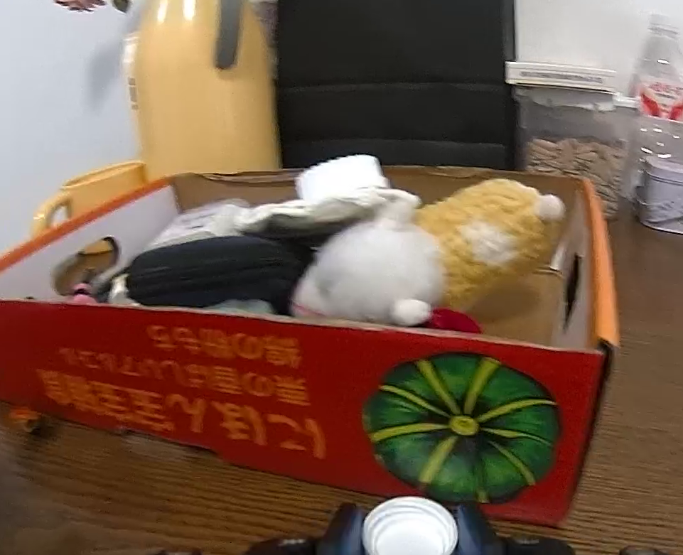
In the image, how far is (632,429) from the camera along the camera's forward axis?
0.629 ft

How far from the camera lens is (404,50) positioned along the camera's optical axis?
510 millimetres

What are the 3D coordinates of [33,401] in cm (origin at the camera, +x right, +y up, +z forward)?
(-16.6, -5.5, 24.2)

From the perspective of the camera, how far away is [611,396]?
21.5 centimetres

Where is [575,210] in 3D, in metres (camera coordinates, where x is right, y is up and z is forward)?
(0.145, 0.047, 0.313)

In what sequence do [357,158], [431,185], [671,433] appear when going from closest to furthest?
[671,433] < [357,158] < [431,185]

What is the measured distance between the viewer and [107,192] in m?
0.496

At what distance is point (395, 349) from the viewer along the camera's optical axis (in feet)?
0.464

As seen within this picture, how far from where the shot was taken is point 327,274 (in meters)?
0.207

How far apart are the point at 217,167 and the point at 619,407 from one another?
0.401 meters

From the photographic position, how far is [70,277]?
33.6cm

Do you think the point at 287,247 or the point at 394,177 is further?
the point at 394,177

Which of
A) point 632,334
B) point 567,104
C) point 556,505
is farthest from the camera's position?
point 567,104

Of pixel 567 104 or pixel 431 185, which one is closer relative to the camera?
pixel 431 185

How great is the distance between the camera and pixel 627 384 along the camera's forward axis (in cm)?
22.3

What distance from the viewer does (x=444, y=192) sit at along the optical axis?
1.143 feet

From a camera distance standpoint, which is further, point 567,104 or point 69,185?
point 69,185

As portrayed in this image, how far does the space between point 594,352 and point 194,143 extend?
0.431m

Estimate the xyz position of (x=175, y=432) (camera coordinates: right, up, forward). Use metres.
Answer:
(-0.068, -0.059, 0.200)

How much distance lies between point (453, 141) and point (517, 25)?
186 mm

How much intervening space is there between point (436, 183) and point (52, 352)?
253 millimetres

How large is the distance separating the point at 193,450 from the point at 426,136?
41.7cm

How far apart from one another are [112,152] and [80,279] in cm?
60.1
